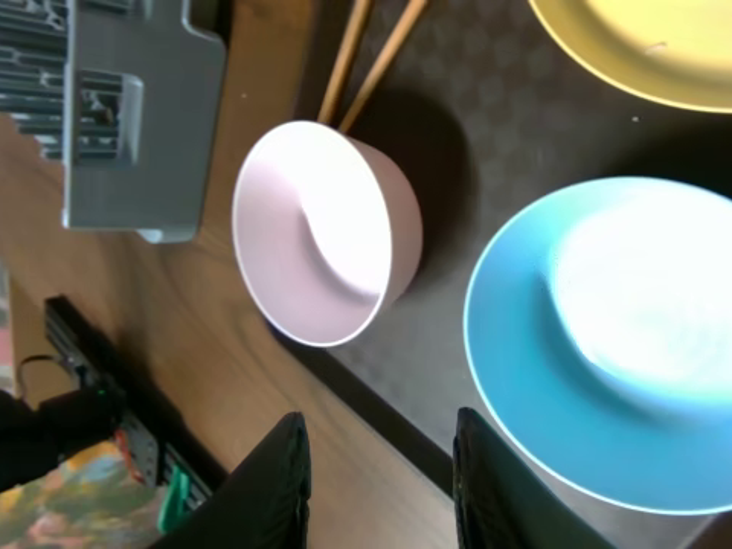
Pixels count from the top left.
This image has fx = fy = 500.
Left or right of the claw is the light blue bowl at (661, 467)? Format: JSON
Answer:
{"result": "right"}
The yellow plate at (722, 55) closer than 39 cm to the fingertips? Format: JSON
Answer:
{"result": true}
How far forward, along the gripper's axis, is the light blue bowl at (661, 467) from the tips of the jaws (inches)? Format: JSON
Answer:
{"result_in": 2.7}
